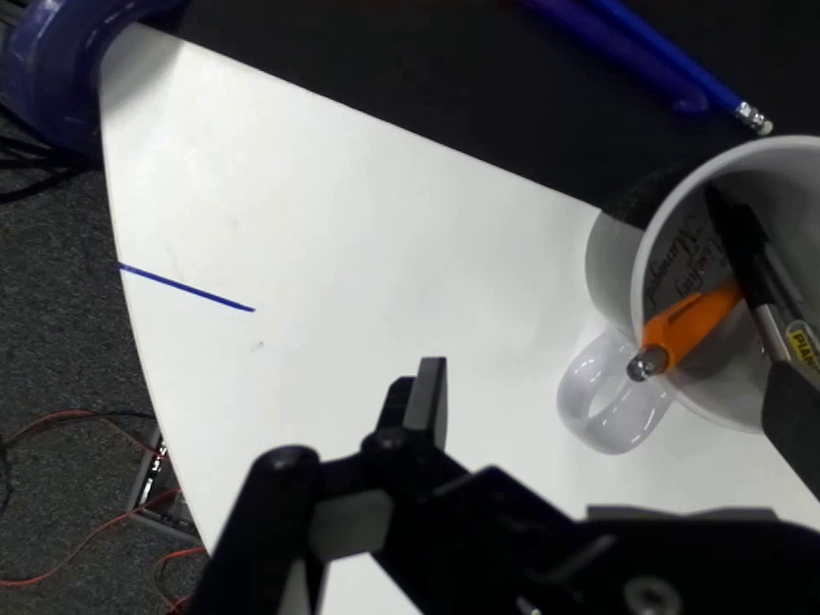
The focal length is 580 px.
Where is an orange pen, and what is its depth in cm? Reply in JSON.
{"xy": [682, 325], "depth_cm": 17.6}
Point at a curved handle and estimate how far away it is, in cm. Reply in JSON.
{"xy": [613, 408], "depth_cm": 19.5}
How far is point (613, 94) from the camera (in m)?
0.26
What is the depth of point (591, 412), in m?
0.26
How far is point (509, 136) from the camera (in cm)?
26.0
